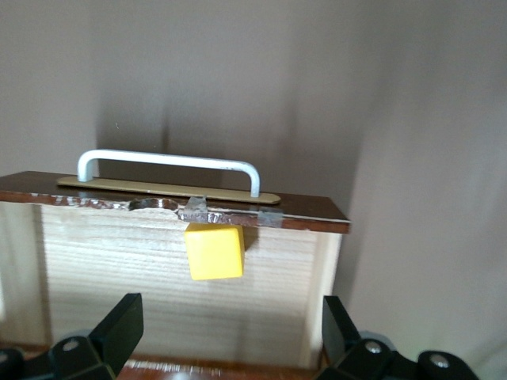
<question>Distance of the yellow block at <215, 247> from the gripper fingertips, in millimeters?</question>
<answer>109 millimeters from the fingertips.</answer>
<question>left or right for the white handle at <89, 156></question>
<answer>Pretty sure it's left.</answer>
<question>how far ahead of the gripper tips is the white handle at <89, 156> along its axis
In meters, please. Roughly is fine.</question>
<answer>The white handle at <89, 156> is 0.12 meters ahead.</answer>
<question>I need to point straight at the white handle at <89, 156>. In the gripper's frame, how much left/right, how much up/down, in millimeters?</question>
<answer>You'd move 137 millimeters left and 78 millimeters up.</answer>
